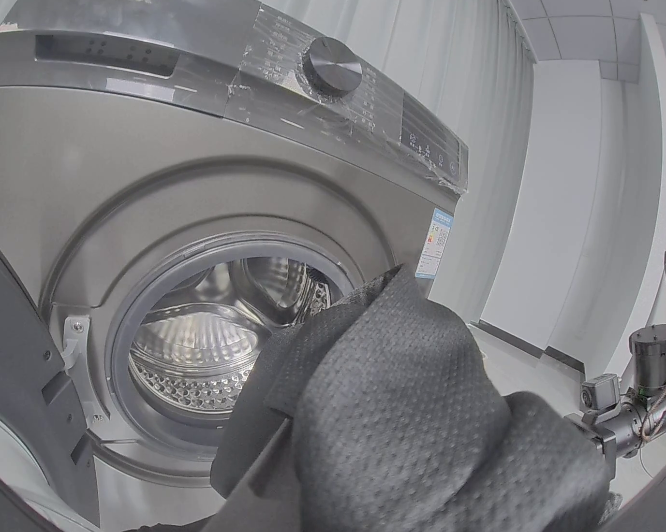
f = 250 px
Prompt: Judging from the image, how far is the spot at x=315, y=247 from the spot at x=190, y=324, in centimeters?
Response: Approximately 40.6 centimeters.

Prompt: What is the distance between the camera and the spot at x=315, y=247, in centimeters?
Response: Approximately 27.4 centimeters.

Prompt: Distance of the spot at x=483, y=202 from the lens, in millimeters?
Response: Approximately 1598 millimeters.

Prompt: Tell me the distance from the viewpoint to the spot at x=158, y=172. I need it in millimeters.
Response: Approximately 164 millimeters.

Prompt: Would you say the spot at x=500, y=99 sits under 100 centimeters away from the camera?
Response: No.

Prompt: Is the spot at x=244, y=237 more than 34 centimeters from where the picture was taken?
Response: No.

